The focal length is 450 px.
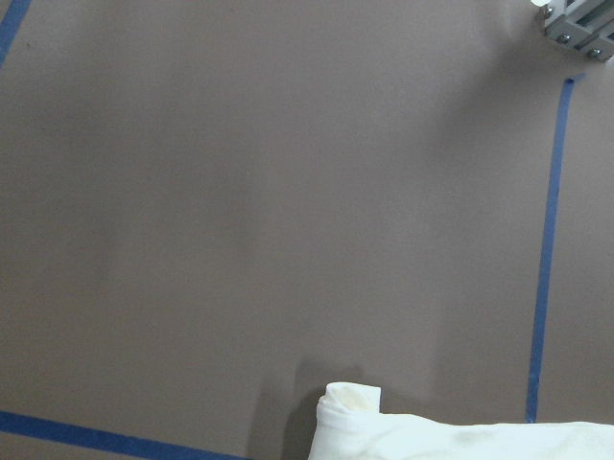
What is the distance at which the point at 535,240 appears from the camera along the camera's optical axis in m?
0.340

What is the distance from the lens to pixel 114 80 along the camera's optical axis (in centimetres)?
27.8

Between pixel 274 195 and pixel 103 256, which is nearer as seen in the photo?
pixel 103 256

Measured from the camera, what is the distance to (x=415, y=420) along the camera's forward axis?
0.281 m

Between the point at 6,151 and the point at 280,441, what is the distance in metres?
0.232

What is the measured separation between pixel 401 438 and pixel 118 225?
215 millimetres

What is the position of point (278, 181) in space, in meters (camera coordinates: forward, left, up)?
(0.294, 0.019, 0.034)

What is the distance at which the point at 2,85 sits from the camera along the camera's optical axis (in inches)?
10.25

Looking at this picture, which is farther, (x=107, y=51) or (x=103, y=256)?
(x=107, y=51)

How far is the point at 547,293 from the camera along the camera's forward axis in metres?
0.334

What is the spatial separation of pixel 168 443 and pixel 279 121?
20.9 cm

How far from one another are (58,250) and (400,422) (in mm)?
228

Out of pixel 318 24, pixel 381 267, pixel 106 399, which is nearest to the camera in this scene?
pixel 106 399

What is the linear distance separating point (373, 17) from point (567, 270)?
244 mm

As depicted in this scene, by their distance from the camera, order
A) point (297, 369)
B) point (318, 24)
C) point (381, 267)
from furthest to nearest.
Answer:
1. point (318, 24)
2. point (381, 267)
3. point (297, 369)

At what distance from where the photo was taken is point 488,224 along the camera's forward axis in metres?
0.331

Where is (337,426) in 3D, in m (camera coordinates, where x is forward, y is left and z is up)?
(0.267, -0.018, -0.117)

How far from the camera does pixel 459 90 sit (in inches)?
13.64

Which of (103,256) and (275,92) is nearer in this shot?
(103,256)

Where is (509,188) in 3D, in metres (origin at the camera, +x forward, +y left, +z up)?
(0.342, -0.155, 0.034)

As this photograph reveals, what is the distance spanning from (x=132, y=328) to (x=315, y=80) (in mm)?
202

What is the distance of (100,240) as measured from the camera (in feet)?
0.851

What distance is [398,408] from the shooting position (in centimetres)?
28.8
